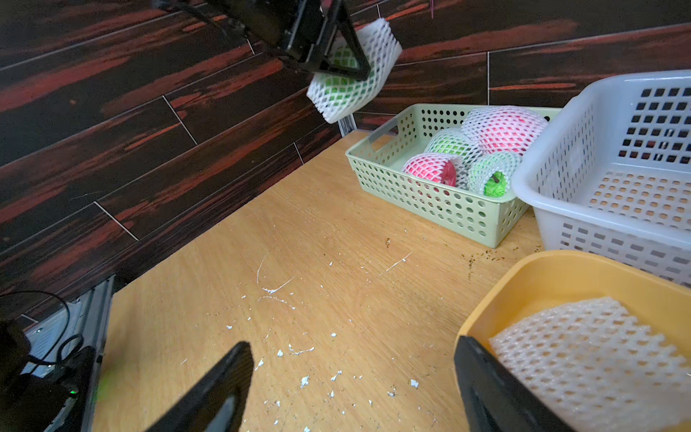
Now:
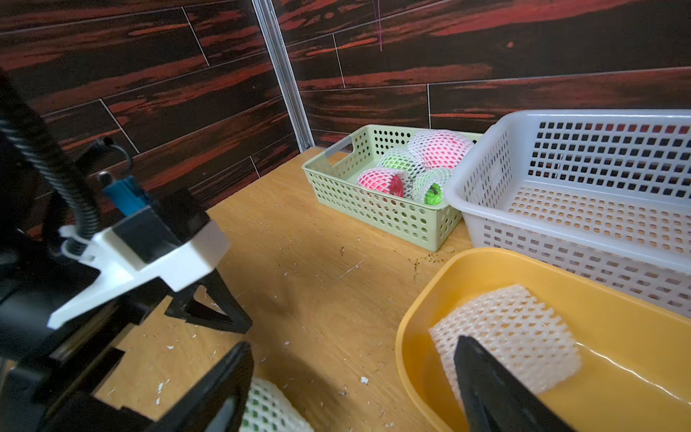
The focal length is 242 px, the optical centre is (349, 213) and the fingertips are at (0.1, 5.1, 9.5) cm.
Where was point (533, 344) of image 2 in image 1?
[632, 376]
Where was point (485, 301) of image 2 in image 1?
[563, 315]
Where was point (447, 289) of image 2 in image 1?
[514, 296]
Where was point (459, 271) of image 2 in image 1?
[529, 277]
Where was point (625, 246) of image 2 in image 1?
out of view
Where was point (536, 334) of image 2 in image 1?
[637, 365]
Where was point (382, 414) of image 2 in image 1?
[435, 423]
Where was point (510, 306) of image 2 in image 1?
[599, 325]
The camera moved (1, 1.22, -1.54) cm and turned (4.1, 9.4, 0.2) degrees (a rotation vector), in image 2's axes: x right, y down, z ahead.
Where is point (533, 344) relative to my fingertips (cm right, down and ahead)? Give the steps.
Match in image 1: (632, 376)
Lens distortion: small
Corrected for the turn = (632, 376) rotated by (-4.1, -9.4, -0.2) degrees = (563, 373)
Disparity in x = 563 - 533 = 30 px
Pixels from centre = 563 - 349 = 214 px
Depth = (focal length * move right - pixels from centre * move ahead) / disparity = (242 * 1 - 214 * (-1.54)) / 30 = (242 - (-329.56)) / 30 = 571.56 / 30 = 19.1 cm
Right of the camera ≈ 14.5 cm
Down from the camera ≈ 9.7 cm
Offset = (right, down, depth) - fingertips = (14.5, 9.7, 19.1) - (0.1, 5.1, 9.5) = (14.4, 4.6, 9.6) cm
Between the fingers? no
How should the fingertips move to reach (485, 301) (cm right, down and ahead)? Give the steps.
Match in image 1: (563, 315)
Lens distortion: small
Corrected for the turn = (563, 315) rotated by (-4.1, -9.4, -0.2) degrees = (506, 322)
Disparity in x = 506 - 485 = 21 px
Pixels from centre = 506 - 349 = 157 px
Depth = (focal length * move right - pixels from centre * move ahead) / disparity = (242 * 1 - 157 * (-1.54)) / 21 = (242 - (-241.78)) / 21 = 483.78 / 21 = 23.0 cm
Right of the camera ≈ 12.9 cm
Down from the camera ≈ 7.8 cm
Offset = (right, down, depth) - fingertips = (12.9, 7.8, 23.0) - (0.1, 5.1, 9.5) = (12.8, 2.7, 13.5) cm
Between the fingers? no
